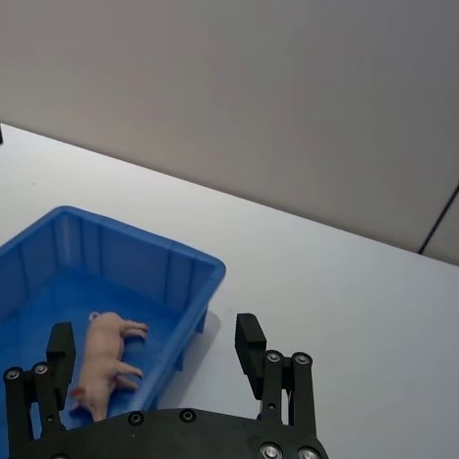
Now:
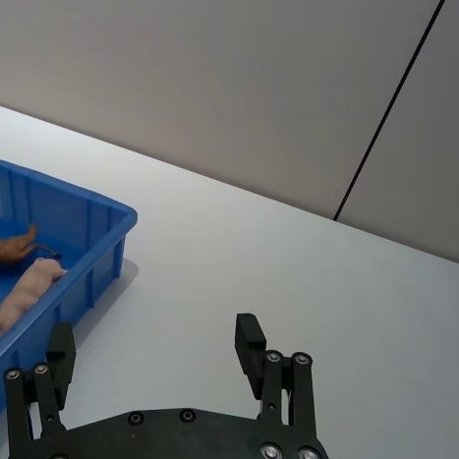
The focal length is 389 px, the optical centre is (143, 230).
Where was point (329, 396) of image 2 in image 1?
out of view
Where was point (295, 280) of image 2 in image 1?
[394, 330]
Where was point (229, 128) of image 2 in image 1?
[298, 158]
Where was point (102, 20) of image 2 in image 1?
[160, 50]
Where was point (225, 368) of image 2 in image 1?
[338, 444]
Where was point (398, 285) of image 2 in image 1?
out of view
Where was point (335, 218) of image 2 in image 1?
[421, 251]
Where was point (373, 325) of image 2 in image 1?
out of view
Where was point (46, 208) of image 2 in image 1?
[120, 257]
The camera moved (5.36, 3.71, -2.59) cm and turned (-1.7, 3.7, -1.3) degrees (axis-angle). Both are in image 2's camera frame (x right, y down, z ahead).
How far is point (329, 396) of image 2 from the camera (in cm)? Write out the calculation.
Same point in image 1: out of view, so can't triangulate
Depth by eye ≈ 31.0 cm
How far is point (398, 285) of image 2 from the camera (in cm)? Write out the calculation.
Same point in image 1: out of view, so can't triangulate
Depth by eye ≈ 43.1 cm
